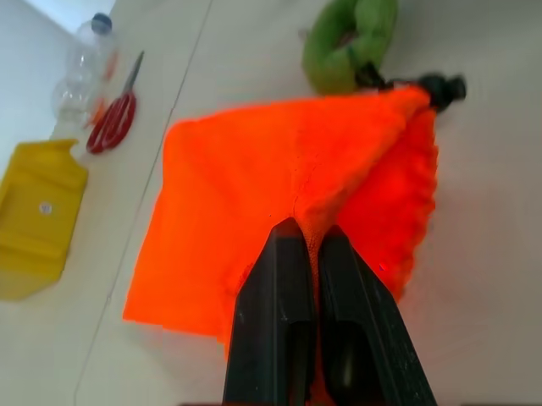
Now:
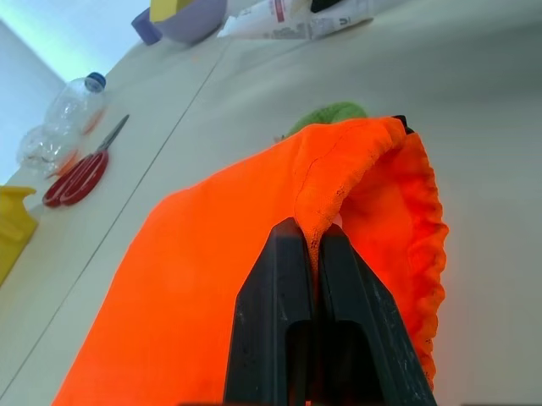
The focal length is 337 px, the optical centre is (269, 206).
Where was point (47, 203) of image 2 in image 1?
[91, 150]
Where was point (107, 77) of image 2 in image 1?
[111, 15]
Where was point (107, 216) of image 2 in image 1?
[149, 152]
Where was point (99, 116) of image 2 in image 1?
[115, 58]
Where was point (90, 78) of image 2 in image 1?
[95, 20]
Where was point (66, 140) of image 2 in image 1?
[91, 89]
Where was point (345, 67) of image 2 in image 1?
out of view
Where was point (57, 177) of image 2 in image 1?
[92, 125]
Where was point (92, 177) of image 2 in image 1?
[125, 119]
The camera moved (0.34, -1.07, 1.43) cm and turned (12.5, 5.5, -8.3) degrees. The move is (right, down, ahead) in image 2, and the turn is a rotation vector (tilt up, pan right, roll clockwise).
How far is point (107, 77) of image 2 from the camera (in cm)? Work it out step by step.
Same point in image 1: (111, 15)
Lens distortion: small
With the camera's turn undone = (111, 15) rotated by (-12.5, -5.5, 8.3) degrees = (111, 75)
Parallax in x = 111 - 107 = 4 px, too small to triangulate
Estimated depth ≈ 70.3 cm
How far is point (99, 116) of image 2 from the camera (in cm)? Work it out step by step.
Same point in image 1: (115, 58)
Lens distortion: small
With the camera's turn undone = (115, 58) rotated by (-12.5, -5.5, 8.3) degrees = (105, 113)
Parallax in x = 105 - 99 = 6 px, too small to triangulate
Estimated depth ≈ 53.8 cm
